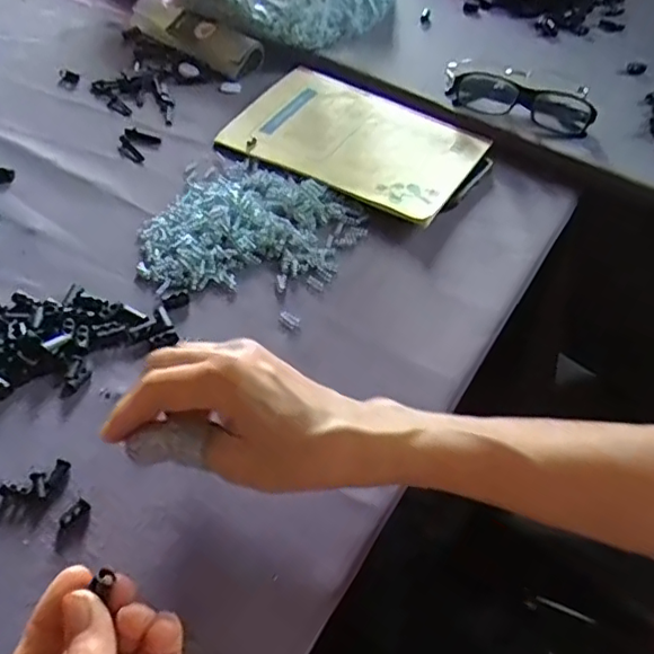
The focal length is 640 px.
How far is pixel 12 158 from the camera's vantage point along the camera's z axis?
1.751 feet

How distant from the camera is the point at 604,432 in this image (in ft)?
1.063

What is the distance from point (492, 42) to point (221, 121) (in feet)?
1.079

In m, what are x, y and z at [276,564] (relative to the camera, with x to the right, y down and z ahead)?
(-0.026, 0.123, 0.331)

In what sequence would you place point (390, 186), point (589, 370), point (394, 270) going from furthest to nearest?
point (589, 370) → point (390, 186) → point (394, 270)

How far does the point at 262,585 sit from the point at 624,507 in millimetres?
182

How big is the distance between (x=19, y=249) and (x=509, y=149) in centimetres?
42.3

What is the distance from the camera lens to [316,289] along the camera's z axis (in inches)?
18.21

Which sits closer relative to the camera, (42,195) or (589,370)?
(42,195)

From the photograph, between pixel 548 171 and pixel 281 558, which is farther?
pixel 548 171

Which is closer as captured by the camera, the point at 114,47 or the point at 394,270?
the point at 394,270

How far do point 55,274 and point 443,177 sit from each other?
31.3cm

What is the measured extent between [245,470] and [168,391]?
50mm

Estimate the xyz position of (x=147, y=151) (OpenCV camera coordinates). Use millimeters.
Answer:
(-156, -152, 554)

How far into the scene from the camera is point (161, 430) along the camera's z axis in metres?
0.307

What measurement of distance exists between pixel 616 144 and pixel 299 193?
0.298 meters

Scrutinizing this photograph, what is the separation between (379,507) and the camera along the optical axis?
13.46 inches

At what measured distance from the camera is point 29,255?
46.1cm

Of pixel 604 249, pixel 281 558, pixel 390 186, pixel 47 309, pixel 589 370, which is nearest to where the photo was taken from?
pixel 281 558

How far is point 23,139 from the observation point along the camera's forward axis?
0.554 metres

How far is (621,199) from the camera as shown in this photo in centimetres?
56.4

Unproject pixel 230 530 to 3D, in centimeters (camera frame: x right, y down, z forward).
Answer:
(-5.1, 10.8, 34.0)

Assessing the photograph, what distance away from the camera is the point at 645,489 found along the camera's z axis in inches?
11.87
